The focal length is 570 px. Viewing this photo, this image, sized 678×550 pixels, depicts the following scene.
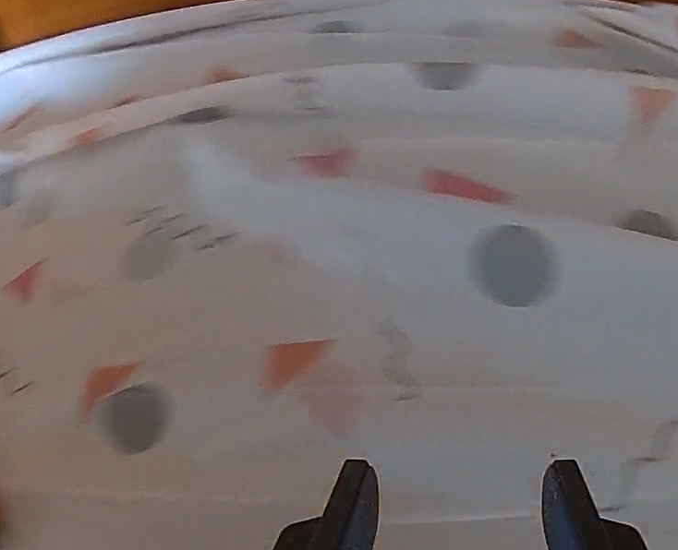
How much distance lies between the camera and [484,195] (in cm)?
24.8

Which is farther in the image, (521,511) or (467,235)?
(467,235)

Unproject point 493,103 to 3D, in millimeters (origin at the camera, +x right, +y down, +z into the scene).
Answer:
(71, -84, 258)

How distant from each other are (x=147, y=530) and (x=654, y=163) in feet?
0.91

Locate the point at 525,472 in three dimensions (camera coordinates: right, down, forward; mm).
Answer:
(62, 67, 177)

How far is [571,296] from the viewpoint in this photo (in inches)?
7.46

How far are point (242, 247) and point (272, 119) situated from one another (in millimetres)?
72

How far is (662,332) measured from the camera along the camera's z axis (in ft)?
0.57

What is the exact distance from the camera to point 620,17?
296 mm

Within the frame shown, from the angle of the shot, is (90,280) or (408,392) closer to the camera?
(408,392)

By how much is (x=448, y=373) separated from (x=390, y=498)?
5.1cm

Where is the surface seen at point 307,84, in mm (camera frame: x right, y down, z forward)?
(-19, -95, 275)

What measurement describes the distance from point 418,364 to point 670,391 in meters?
0.09

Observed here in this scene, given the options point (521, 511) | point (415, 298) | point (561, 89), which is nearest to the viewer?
point (521, 511)

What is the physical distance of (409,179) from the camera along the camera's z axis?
258 mm

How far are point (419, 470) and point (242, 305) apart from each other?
103 mm

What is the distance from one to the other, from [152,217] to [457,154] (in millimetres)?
156

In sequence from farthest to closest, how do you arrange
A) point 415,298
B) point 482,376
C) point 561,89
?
point 561,89, point 415,298, point 482,376

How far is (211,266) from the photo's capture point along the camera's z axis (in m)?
0.26

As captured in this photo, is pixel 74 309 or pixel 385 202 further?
pixel 74 309

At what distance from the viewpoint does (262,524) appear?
0.603 ft

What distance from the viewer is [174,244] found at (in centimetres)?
26.9

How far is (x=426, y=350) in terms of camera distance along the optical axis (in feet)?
0.69
